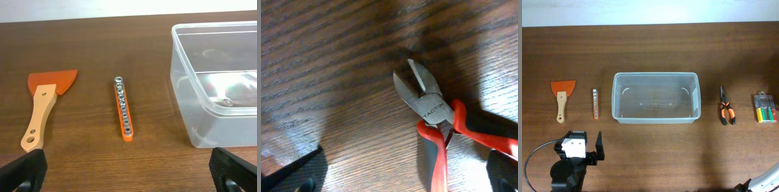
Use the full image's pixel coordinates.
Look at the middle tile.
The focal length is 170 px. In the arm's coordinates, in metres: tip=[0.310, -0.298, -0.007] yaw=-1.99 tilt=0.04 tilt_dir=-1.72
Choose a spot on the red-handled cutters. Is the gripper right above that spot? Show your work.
Red-handled cutters: at (431, 108)
Spot straight below the gripper: (405, 155)
Gap right in the image ≈ 0.011 m
Gap up in the image ≈ 0.034 m
Image right, in the arm's axes = (cos(yaw), sin(yaw)) = (cos(-1.99), sin(-1.99)) = (-0.407, -0.913)
Image up, in the arm's axes = (-sin(yaw), cos(yaw)) = (0.913, -0.407)
Move = gap right * image right + gap up * image up = 0.011 * (-0.407, -0.913) + 0.034 * (0.913, -0.407) = (0.027, -0.024) m
Goal = tip + move = (0.310, -0.298) + (0.027, -0.024) = (0.337, -0.322) m
Distance to move = sqrt(0.027^2 + (-0.024)^2) = 0.036 m
Lined up (within 0.02 m)? 0.036 >= 0.02, so no
